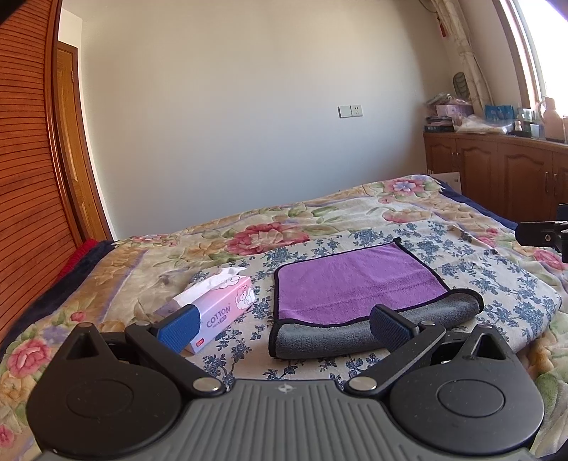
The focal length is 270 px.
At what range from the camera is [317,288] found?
1.518 feet

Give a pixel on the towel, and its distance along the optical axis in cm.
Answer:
(355, 287), 43.7 cm

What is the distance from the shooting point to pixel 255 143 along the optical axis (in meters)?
1.642

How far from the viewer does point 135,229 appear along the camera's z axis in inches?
69.15

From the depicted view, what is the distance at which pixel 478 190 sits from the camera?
1.264 meters

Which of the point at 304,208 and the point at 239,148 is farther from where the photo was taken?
the point at 239,148

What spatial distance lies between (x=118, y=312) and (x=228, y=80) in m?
1.558

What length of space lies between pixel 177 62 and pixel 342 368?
1.927 m

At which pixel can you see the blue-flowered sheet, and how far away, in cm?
(497,287), 33.3 cm

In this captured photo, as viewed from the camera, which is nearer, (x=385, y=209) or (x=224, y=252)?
(x=224, y=252)

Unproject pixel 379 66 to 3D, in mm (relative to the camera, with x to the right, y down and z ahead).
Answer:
(665, -1289, 1492)

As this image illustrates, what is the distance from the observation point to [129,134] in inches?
58.86

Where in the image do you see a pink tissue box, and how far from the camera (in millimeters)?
(217, 307), 381 millimeters

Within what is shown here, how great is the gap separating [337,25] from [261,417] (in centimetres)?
209.3

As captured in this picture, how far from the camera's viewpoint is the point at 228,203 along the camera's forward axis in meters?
1.771

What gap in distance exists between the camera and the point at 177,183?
1.678 m

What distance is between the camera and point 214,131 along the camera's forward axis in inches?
62.18

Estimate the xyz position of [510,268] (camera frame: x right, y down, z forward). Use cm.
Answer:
(42.1, 4.4, 36.4)

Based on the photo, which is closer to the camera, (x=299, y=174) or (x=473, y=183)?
(x=473, y=183)

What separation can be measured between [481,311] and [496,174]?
50.07 inches
